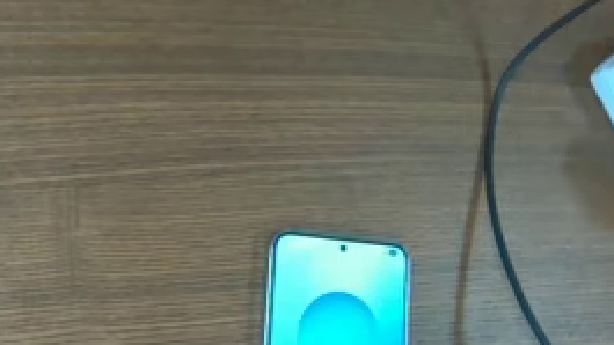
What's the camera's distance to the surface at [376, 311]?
354 mm

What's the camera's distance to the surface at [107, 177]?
325 mm

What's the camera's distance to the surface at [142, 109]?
337 mm

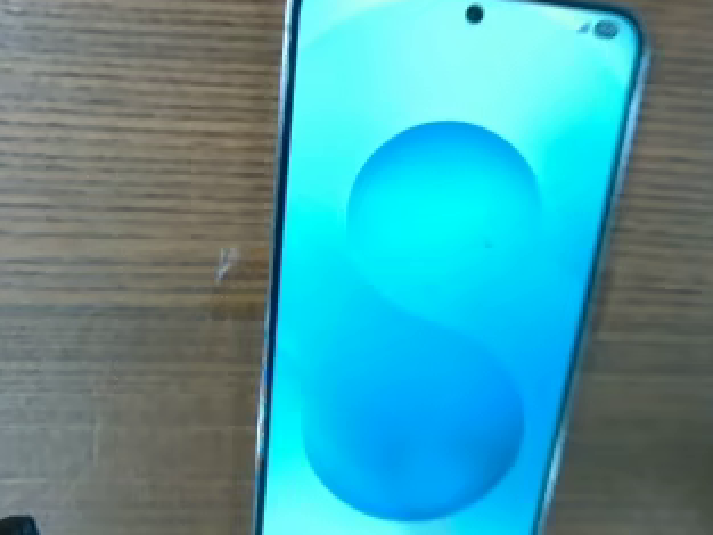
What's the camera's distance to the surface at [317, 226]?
156 mm

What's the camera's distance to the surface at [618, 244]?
166 mm

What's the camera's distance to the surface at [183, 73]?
153 mm

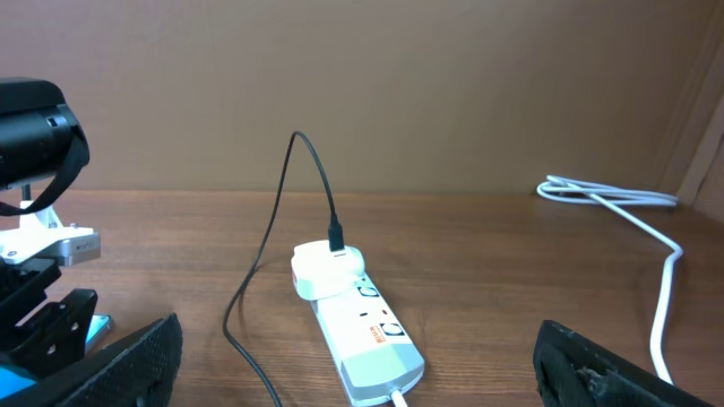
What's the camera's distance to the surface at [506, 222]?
547 mm

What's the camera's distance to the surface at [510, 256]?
465 mm

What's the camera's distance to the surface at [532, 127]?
596 mm

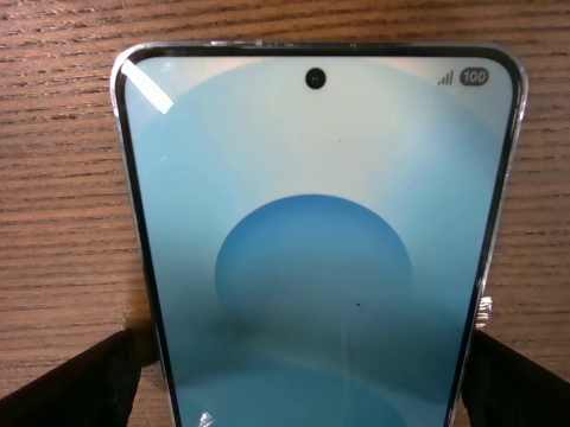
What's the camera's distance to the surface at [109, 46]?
73 mm

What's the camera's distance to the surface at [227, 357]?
91 mm

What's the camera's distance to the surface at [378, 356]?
88 mm

